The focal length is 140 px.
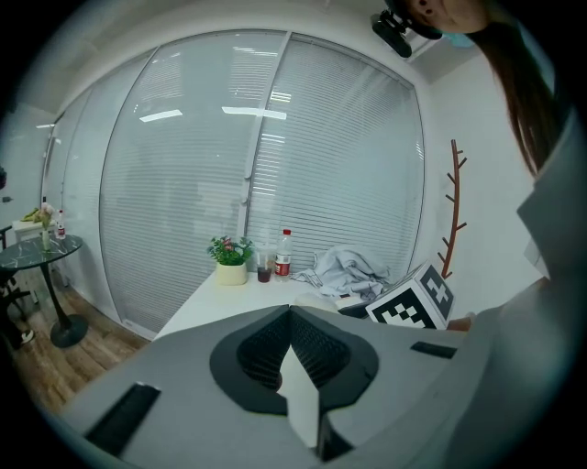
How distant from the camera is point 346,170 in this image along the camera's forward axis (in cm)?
63.5

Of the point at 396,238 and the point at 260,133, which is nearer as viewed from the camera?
the point at 260,133

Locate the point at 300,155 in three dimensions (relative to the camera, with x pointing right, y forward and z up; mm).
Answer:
(30, 591, 371)

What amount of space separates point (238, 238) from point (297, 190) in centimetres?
34.4

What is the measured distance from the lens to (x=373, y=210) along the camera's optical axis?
69.0 centimetres

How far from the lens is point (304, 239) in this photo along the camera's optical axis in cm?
65.5

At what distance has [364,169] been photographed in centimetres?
64.9

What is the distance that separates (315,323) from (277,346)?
3.5cm

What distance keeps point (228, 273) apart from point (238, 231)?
7.76 inches

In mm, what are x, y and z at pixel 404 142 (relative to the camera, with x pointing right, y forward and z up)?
(721, 662, 606)

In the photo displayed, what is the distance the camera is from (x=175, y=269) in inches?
22.95

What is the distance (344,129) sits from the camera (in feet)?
1.968

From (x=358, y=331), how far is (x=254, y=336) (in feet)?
0.185

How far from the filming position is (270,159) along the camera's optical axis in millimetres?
575

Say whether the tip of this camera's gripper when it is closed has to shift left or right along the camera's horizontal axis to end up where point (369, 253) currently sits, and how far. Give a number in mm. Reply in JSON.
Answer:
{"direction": "right", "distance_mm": 328}

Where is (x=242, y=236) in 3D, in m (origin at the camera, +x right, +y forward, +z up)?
(-0.226, 0.588, -0.009)

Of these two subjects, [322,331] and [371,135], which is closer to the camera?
[322,331]

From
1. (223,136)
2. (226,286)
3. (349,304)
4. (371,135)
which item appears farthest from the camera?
(371,135)

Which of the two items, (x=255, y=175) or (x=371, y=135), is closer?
(x=255, y=175)

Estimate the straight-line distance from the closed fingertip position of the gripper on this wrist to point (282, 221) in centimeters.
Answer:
53.3

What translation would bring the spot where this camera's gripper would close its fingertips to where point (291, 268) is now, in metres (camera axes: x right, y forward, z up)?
(-0.021, 0.555, -0.115)

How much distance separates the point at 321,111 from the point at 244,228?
2.332ft

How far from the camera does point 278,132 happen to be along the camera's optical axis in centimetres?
55.7

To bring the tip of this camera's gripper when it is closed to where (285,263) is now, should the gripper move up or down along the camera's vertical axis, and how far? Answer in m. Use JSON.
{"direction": "down", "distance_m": 0.064}

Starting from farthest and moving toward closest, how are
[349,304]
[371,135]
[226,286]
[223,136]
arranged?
[371,135] → [223,136] → [226,286] → [349,304]

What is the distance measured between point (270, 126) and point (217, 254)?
60.8cm

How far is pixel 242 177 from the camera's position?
561 mm
